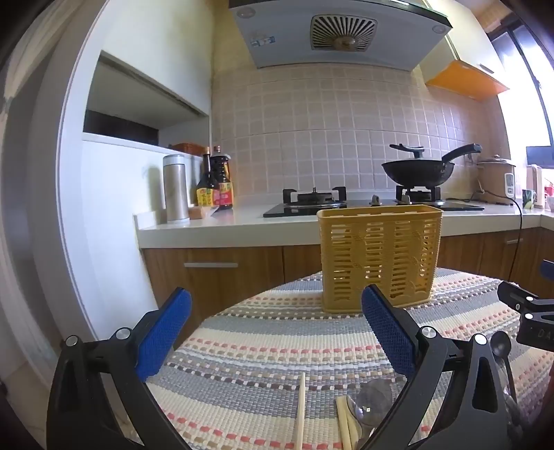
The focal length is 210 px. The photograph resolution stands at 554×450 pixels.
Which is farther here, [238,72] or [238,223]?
[238,72]

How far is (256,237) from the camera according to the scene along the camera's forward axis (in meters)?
0.456

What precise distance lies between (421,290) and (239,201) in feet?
3.060

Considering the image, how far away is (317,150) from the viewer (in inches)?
38.27

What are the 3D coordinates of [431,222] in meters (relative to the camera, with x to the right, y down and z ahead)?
(0.212, -0.009, 0.237)

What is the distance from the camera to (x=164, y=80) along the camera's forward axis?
1.822ft

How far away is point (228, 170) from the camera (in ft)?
3.109

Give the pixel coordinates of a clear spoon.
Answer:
(372, 403)

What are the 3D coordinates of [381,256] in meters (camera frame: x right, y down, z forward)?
(0.140, 0.036, 0.260)

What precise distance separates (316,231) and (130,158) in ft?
1.737

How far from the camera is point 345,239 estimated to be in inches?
10.44

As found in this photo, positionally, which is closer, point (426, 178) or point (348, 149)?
point (426, 178)

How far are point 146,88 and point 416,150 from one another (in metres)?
1.035

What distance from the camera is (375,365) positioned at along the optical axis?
0.593ft

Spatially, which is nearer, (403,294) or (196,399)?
(196,399)

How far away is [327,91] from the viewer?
0.901m

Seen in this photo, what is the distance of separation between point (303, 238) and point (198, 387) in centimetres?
34.1

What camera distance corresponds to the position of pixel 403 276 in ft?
0.855
